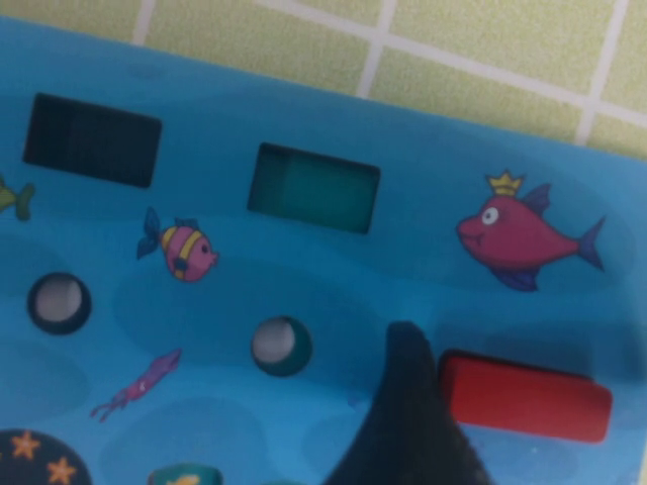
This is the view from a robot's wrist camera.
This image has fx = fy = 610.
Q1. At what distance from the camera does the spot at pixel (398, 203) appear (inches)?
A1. Roughly 5.3 in.

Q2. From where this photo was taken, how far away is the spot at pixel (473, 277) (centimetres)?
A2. Roughly 13.5 cm from the viewpoint.

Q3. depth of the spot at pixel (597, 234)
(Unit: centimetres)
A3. Approximately 13.6 cm.

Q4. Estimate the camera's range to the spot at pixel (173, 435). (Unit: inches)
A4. Maybe 5.3 in.

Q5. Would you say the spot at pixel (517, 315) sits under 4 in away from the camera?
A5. nope

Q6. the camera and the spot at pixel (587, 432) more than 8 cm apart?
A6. yep

